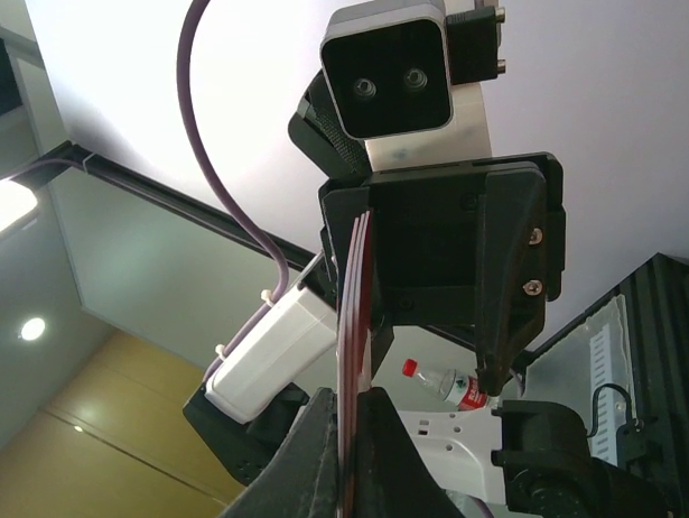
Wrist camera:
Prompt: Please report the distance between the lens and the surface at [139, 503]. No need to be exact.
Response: The surface at [139, 503] sits about 3189 mm away.

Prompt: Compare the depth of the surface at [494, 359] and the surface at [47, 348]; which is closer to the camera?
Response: The closer one is the surface at [494, 359].

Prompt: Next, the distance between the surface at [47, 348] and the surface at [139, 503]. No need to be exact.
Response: 1327 mm

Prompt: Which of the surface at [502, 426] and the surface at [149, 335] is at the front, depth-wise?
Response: I'd say the surface at [502, 426].

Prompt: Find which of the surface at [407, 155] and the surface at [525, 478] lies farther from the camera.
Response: The surface at [525, 478] is the more distant one.

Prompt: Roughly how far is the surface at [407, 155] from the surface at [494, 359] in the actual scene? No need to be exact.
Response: About 104 mm.

